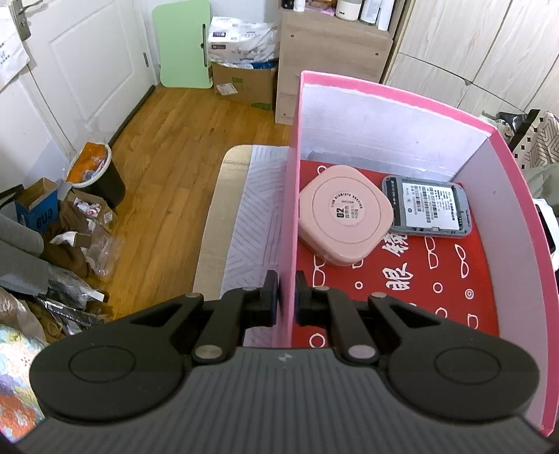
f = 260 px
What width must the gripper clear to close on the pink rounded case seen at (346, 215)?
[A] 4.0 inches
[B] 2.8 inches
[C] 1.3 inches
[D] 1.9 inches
[B] 2.8 inches
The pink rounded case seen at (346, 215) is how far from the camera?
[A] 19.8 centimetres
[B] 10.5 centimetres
[A] 19.8 centimetres
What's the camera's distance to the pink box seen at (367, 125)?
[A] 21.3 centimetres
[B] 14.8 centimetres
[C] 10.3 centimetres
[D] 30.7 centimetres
[A] 21.3 centimetres
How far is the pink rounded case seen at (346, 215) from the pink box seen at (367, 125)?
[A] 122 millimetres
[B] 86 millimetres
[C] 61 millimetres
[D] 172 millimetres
[B] 86 millimetres
